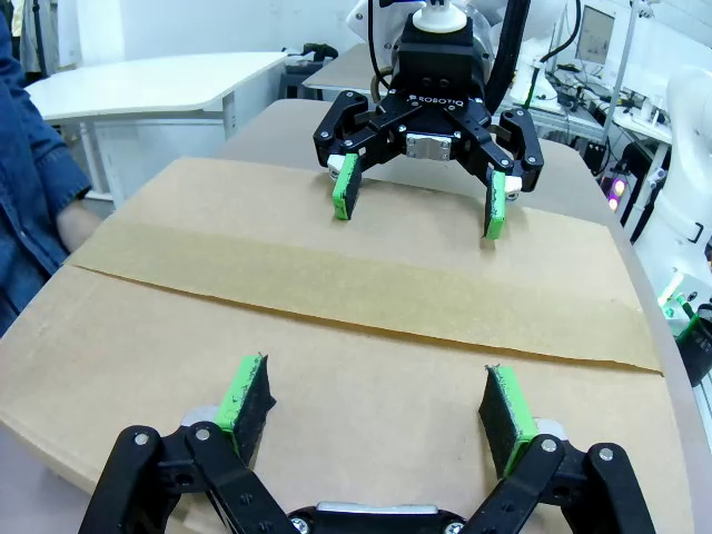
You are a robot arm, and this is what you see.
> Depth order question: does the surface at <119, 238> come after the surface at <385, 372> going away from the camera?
yep
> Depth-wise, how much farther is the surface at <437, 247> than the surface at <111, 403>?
about 0.081 metres
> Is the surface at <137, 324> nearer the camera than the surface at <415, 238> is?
yep
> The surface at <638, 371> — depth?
about 0.153 metres
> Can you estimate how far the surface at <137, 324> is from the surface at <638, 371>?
about 0.228 metres
